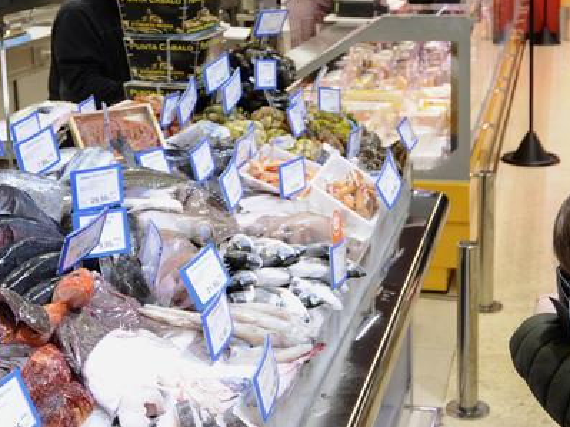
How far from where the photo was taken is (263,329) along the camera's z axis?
2.28m

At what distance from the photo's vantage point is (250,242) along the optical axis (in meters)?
2.61

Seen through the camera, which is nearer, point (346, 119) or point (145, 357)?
point (145, 357)

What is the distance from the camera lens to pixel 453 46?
16.3 feet

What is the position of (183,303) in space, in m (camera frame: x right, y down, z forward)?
(-0.20, 0.18, 2.36)

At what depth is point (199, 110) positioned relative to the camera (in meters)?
3.86

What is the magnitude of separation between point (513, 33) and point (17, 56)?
4.23m

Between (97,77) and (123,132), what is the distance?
63.2 inches

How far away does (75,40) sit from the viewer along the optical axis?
478 cm

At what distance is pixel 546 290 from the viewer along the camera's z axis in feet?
19.5

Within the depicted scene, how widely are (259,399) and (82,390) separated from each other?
293mm

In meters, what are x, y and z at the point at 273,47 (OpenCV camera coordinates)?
(-0.05, -0.66, 4.69)

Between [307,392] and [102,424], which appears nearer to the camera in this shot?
[102,424]

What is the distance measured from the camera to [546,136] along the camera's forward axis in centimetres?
954

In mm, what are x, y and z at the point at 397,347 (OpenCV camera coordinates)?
(268, 318, 2834)

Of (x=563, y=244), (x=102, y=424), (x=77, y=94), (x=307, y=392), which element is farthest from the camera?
(x=77, y=94)

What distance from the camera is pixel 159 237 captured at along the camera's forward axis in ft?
7.93

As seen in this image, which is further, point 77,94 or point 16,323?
point 77,94

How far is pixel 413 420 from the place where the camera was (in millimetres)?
4005

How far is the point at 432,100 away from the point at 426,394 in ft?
5.21

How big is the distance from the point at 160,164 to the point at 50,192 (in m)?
0.54

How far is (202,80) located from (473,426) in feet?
5.41

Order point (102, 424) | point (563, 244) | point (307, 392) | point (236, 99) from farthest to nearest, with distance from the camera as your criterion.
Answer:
1. point (236, 99)
2. point (307, 392)
3. point (102, 424)
4. point (563, 244)
